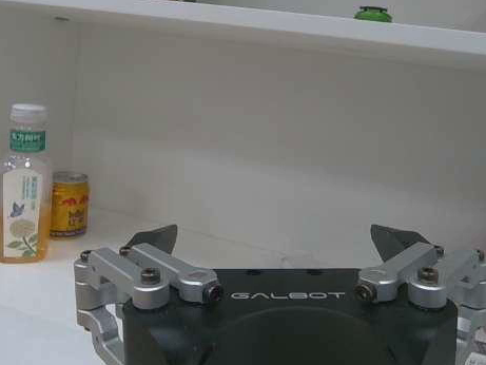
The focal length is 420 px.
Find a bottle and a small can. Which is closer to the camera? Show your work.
Bottle: pixel (25, 171), depth ≈ 51.2 cm
Small can: pixel (67, 218), depth ≈ 60.4 cm
Comparison: 51.2 < 60.4
Closer to the camera: bottle
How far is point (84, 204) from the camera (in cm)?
62.2
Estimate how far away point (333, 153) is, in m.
0.63
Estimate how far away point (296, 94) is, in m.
0.64
